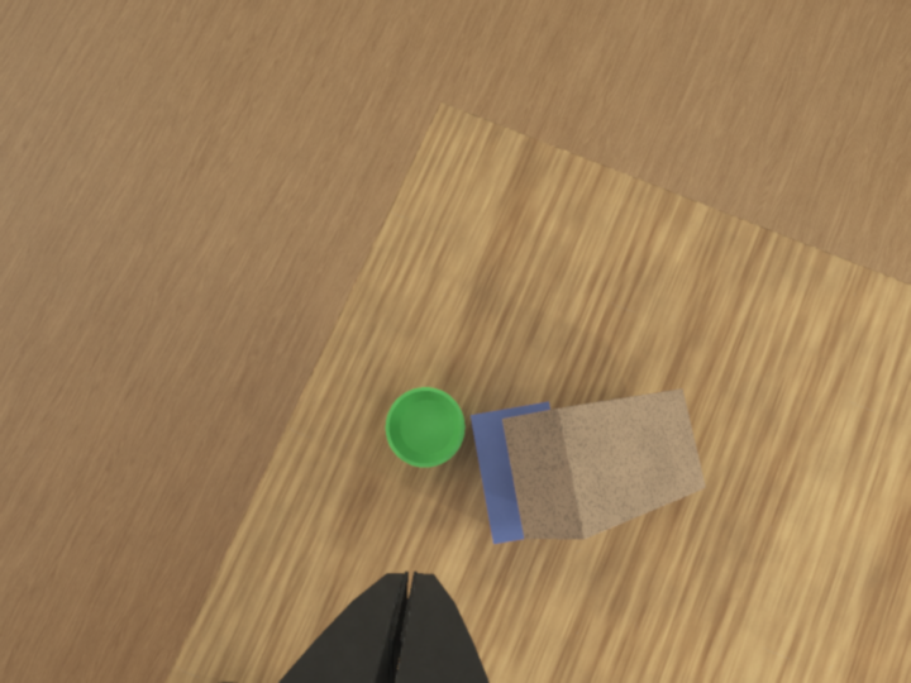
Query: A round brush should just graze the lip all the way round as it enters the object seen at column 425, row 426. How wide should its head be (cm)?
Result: around 5.7 centimeters
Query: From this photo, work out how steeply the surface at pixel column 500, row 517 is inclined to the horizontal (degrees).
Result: around 0 degrees
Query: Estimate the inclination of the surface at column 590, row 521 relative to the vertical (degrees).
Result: around 46 degrees
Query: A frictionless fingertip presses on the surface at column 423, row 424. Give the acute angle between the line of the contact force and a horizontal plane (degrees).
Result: around 90 degrees
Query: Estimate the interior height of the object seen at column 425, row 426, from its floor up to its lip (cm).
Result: around 1.7 centimeters
